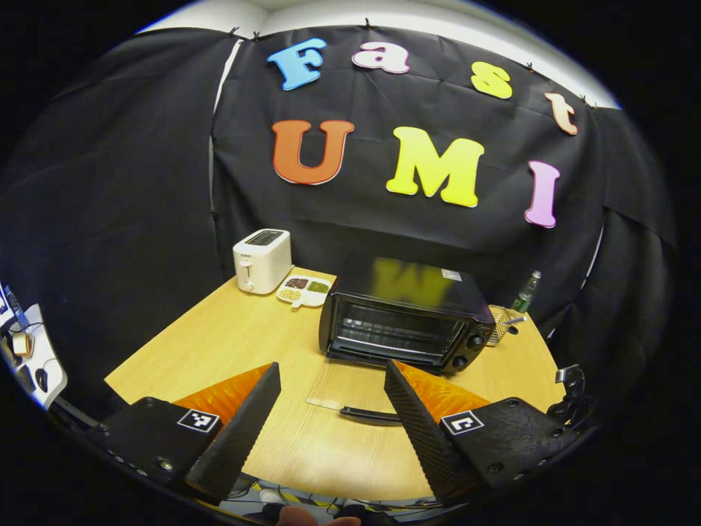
Need the closer of the spot at pixel [261, 372] and the spot at pixel [189, 153] to the camera. Return JSON.

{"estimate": "spot at pixel [261, 372]"}

Need the closer of the spot at pixel [317, 285] and the spot at pixel [436, 288] to the camera. Return JSON.

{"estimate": "spot at pixel [436, 288]"}

Need the closer of the spot at pixel [379, 238] and the spot at pixel [352, 387] to the camera. Return JSON.

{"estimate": "spot at pixel [352, 387]"}

From the viewpoint of this shot, is the spot at pixel [304, 150] under 2000 millimetres away? Return JSON.

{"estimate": true}

